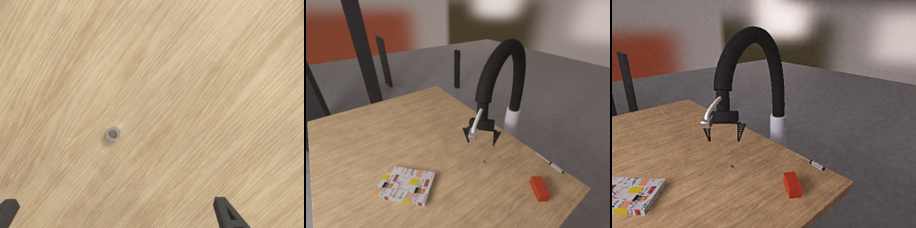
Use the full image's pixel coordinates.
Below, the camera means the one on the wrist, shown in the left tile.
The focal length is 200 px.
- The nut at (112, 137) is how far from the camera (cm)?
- The nut at (112, 137) sits about 20.5 centimetres away.
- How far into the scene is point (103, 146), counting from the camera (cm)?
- I'd say 21.1 centimetres.
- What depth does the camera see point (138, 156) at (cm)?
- Around 21.1 centimetres.
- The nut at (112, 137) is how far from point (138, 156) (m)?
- They're about 0.034 metres apart.
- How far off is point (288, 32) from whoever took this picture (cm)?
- Roughly 17.7 centimetres from the viewpoint.
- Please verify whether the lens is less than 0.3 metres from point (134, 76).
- yes
